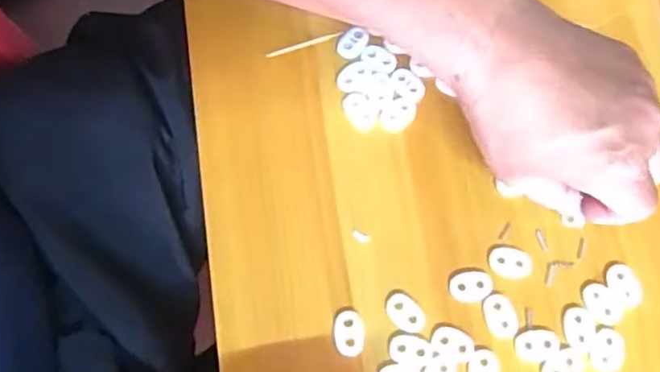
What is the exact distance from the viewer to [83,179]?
0.431 m

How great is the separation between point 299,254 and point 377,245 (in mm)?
45

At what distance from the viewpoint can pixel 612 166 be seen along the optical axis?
287 mm

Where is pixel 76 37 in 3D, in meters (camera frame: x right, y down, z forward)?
(-0.188, -0.110, 0.484)

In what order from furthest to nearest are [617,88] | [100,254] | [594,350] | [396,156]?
[100,254] → [396,156] → [594,350] → [617,88]

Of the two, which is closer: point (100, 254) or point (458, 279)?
point (458, 279)

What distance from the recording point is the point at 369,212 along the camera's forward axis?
370 millimetres

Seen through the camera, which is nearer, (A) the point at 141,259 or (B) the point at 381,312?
(B) the point at 381,312

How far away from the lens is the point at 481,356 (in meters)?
0.343

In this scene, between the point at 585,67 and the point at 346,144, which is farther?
the point at 346,144

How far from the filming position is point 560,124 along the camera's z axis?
0.286 m

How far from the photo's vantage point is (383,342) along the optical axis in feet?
1.135

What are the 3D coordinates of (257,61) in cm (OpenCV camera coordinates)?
(-4.5, -7.7, 40.3)

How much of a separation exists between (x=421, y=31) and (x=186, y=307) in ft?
0.857

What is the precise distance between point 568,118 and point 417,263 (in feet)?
0.391

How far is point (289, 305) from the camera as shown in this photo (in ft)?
1.163

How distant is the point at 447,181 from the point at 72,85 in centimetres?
27.2

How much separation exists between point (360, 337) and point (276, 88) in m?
0.159

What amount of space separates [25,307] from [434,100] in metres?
0.274

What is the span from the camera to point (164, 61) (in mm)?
464

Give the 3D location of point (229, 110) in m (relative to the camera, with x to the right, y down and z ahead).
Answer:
(-0.062, -0.047, 0.401)

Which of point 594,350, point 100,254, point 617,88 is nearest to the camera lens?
point 617,88

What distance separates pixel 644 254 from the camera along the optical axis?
35.7 cm
